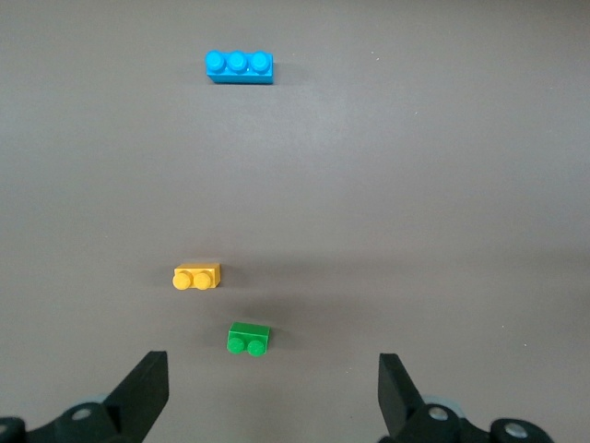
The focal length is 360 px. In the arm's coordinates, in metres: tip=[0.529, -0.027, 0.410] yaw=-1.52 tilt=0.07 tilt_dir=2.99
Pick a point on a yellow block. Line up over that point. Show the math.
Yellow block: at (201, 276)
Where the gripper would land: (295, 223)
Error right in the image: about -0.140 m
Error up in the image: about -0.067 m
Image right, in the arm's axes = (cos(yaw), sin(yaw)) = (cos(-1.52), sin(-1.52)) = (0.051, -0.999)
Image up, in the arm's axes = (-sin(yaw), cos(yaw)) = (0.999, 0.051)
Move = error right * image right + error up * image up = -0.140 * (0.051, -0.999) + (-0.067) * (0.999, 0.051) = (-0.074, 0.136) m
New position = tip + move = (0.529, -0.027) + (-0.074, 0.136) = (0.455, 0.109) m
Distance to move = sqrt((-0.074)^2 + 0.136^2) = 0.155 m
Lined up to begin with (within 0.02 m)? 0.155 >= 0.02, so no
